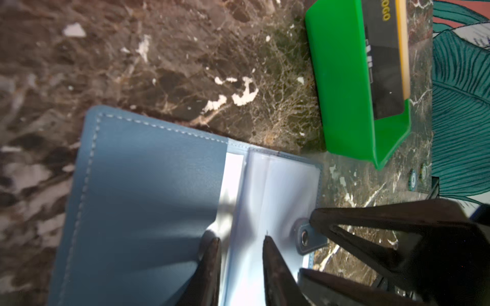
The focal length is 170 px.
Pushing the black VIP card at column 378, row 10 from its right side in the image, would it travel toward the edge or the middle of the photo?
The middle.
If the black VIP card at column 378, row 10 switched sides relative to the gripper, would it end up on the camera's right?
No.
